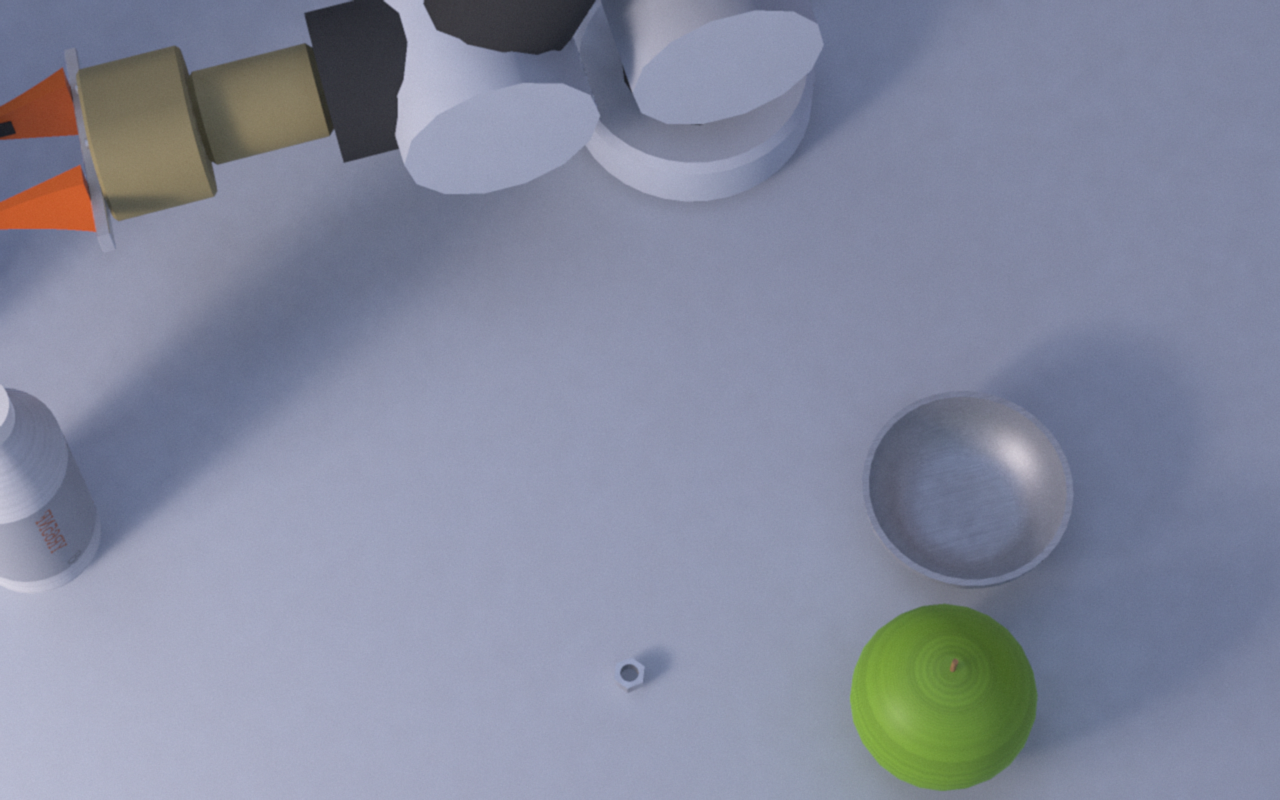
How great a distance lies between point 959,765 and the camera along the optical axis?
1.177m

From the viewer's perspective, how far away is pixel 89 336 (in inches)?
51.89

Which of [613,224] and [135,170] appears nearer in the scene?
[135,170]

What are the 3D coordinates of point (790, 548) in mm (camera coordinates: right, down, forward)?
(69, 68, 1276)

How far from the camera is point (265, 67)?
48.72 inches

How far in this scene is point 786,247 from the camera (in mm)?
1340

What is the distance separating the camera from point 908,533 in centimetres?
127.3

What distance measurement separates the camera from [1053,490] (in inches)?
49.93

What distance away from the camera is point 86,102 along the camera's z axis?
1227mm

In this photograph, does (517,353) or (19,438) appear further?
(517,353)

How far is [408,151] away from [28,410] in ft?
0.657

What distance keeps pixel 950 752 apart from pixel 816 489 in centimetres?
16.5

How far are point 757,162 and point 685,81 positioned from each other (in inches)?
3.39

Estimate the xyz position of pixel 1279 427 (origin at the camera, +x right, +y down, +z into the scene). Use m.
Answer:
(0.300, 0.013, 1.302)

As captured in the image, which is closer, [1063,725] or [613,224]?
[1063,725]

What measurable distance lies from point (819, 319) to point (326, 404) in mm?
237

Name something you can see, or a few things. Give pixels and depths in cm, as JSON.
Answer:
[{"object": "nut", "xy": [629, 665], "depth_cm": 124.7}]

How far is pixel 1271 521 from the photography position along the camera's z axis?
128.3 centimetres
